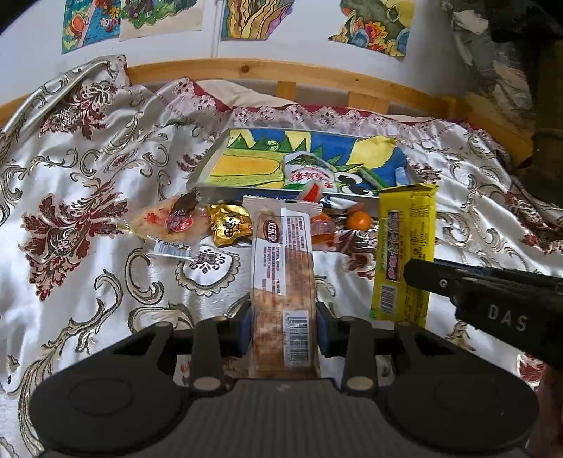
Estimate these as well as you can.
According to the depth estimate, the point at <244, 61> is 53 centimeters from the camera.
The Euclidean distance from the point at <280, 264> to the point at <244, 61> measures 60 centimeters.
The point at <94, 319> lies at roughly 16 centimeters from the camera.
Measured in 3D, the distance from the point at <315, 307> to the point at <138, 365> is 10 centimeters.
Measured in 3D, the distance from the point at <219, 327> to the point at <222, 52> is 73 centimeters.
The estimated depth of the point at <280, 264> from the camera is 15 centimeters.
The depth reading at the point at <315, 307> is 14 centimeters.
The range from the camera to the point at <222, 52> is 55 centimeters.
